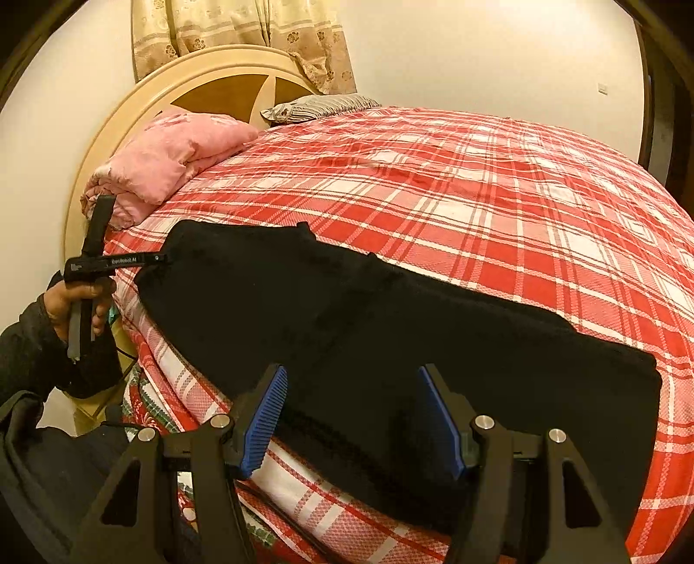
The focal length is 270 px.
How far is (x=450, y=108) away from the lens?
5.434ft

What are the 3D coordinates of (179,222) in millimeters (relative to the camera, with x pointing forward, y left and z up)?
(355, 274, 123)

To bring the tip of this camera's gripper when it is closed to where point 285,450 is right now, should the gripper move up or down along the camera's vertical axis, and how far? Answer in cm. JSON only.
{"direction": "down", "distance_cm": 6.0}

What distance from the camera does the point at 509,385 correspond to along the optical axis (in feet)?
0.42

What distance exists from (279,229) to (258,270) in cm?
5.6

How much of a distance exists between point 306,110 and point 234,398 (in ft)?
4.30

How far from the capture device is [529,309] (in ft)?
0.52

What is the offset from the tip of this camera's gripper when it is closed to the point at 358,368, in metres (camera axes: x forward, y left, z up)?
(0.030, -0.005, -0.006)

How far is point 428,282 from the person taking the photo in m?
0.19

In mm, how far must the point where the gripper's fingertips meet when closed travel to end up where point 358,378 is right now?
29

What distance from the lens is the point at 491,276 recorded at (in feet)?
0.67

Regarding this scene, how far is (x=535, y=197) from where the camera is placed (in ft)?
0.98

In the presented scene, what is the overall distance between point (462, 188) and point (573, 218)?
0.17 m

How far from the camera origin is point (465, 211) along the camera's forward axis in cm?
28.8

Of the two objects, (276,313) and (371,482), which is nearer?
(371,482)

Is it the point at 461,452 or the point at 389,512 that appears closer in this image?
the point at 461,452

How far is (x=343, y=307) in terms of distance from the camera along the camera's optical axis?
192mm

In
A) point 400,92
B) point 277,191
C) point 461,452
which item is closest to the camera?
point 461,452

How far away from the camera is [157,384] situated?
0.674 ft

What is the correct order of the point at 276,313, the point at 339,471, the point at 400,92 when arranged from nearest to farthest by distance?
the point at 339,471
the point at 276,313
the point at 400,92

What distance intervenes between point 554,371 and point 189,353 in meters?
0.28

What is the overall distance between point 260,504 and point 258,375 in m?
0.09

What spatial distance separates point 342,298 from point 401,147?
1.495 ft

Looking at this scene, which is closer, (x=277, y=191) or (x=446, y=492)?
(x=446, y=492)

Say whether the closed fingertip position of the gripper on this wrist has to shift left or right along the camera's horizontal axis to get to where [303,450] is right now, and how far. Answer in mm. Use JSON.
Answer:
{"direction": "left", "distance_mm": 29}

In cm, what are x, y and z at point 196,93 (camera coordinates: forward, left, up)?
(75.4, 66.7, 89.6)

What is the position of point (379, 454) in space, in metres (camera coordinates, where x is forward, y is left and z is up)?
(0.124, -0.016, -0.082)
